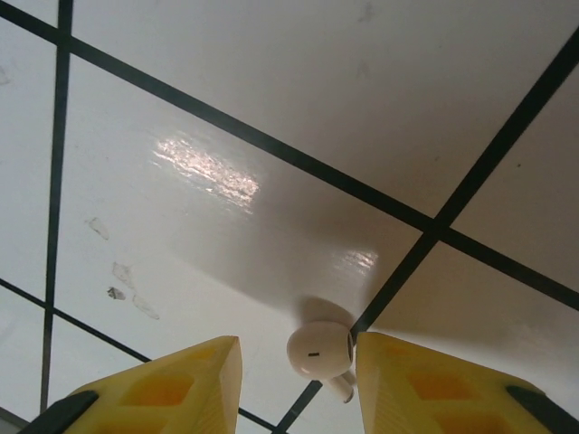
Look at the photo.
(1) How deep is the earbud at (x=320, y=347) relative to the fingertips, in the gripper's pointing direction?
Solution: 0.006 meters.
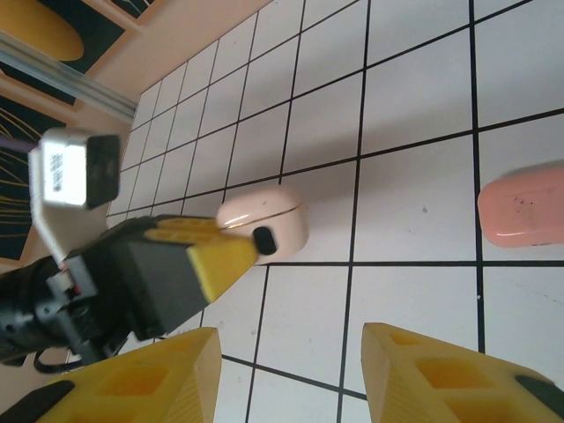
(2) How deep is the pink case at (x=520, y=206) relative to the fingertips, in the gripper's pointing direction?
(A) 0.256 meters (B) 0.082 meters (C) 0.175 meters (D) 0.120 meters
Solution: (D) 0.120 meters
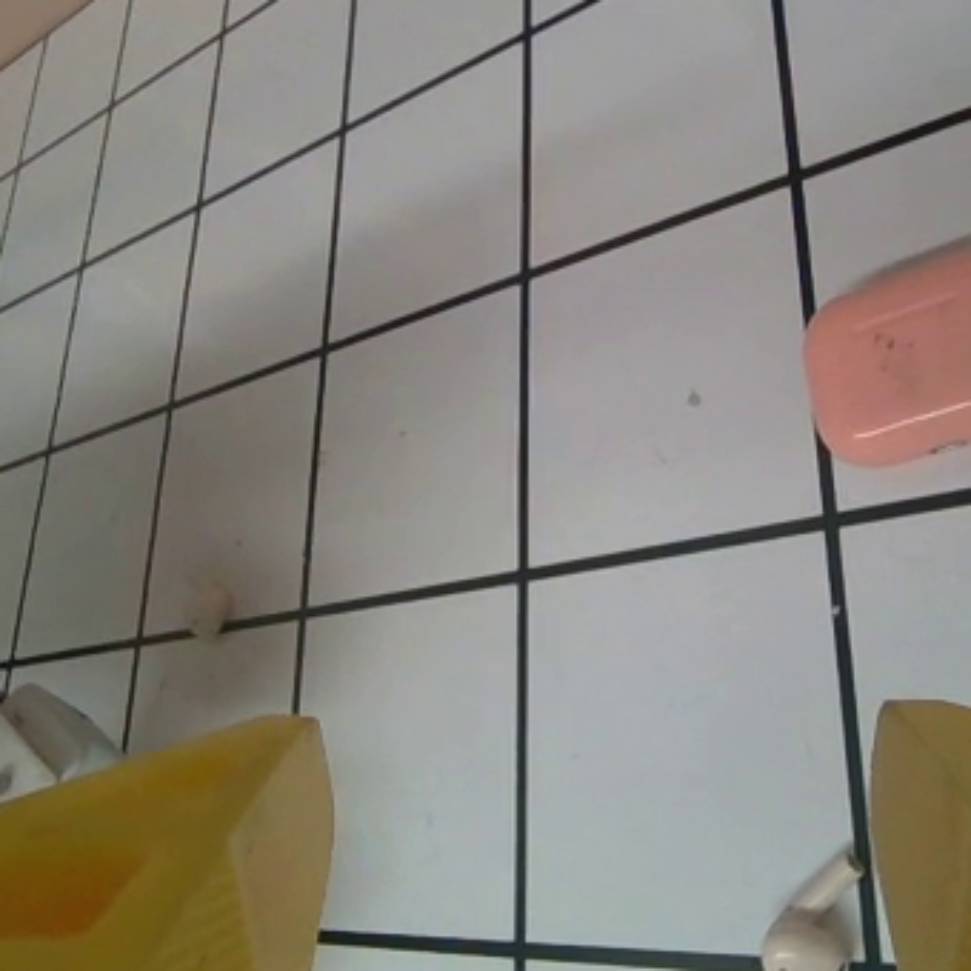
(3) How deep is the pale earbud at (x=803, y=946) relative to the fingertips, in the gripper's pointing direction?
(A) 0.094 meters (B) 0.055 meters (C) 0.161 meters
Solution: (A) 0.094 meters
